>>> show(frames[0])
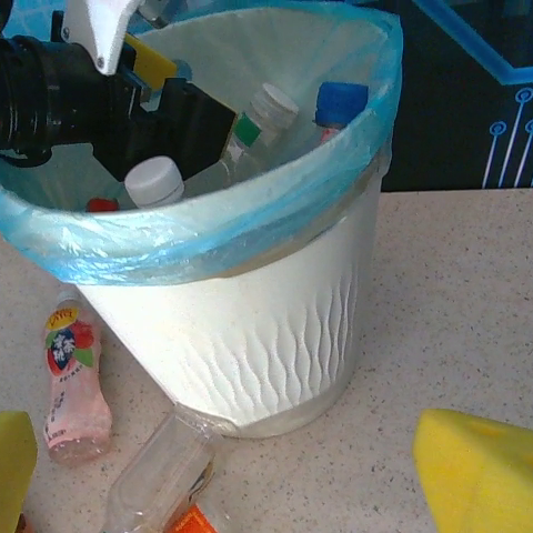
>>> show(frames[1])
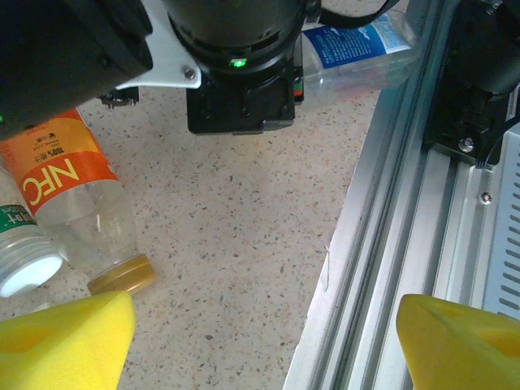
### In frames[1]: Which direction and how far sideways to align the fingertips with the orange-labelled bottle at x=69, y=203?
12.3 cm left

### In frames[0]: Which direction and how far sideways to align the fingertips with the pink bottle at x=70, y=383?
14.9 cm left

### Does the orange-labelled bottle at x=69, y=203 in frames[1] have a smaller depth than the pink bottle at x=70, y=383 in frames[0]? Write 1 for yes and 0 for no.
1

